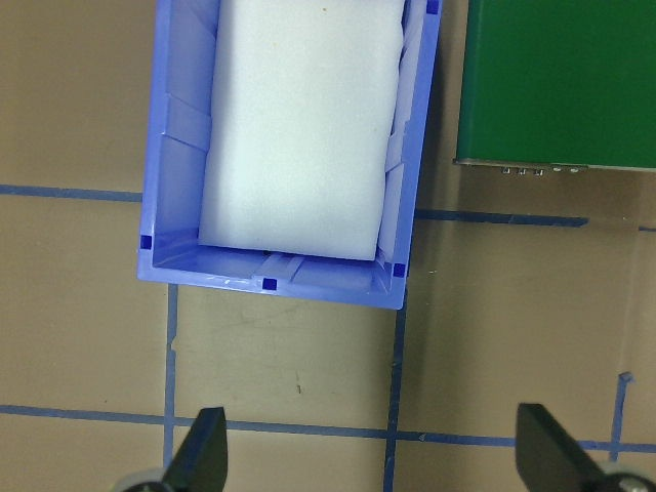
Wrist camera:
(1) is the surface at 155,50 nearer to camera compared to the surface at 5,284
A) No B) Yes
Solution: B
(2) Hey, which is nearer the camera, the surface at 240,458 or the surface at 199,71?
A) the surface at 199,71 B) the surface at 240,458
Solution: A
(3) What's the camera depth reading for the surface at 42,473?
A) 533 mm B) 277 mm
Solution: A
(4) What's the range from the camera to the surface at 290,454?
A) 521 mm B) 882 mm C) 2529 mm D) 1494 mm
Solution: A
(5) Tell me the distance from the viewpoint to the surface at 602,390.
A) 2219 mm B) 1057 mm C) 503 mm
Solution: C
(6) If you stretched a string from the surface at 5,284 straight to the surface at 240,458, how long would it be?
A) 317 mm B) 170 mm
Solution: A
